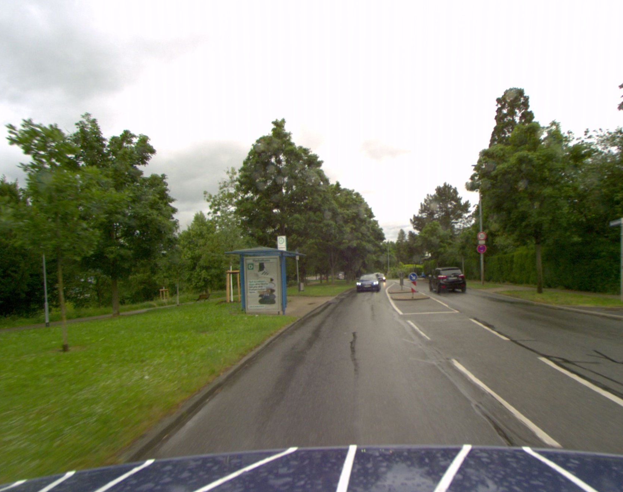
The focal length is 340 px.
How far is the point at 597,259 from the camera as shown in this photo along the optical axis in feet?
45.4

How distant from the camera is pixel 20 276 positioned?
75.5 ft

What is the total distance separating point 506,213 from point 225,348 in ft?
44.1

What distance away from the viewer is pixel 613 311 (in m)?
9.58

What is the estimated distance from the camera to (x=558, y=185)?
13.2 metres

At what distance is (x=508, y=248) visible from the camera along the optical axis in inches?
1056

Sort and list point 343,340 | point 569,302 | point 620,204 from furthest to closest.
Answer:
point 620,204 → point 569,302 → point 343,340

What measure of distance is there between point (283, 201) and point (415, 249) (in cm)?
2682

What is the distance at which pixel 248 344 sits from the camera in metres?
7.53

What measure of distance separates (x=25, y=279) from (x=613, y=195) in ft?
106

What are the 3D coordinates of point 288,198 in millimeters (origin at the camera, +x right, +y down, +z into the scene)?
(-1315, -3016, 22872)

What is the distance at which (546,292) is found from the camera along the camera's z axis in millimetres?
15548

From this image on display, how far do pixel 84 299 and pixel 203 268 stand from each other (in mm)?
12808

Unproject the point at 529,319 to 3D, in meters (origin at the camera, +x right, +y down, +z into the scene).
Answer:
(6.62, 2.21, 9.30)

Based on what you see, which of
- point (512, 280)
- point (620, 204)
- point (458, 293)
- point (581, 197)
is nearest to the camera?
point (620, 204)

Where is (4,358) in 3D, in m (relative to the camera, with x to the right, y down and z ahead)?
(-6.77, 2.58, 8.34)

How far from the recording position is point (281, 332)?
9.21m

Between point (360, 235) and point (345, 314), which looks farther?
point (360, 235)

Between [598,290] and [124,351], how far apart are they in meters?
18.2

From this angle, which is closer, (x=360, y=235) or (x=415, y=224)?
(x=360, y=235)

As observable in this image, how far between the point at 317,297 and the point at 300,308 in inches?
277

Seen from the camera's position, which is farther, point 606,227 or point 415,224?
point 415,224

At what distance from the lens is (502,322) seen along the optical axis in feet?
30.0
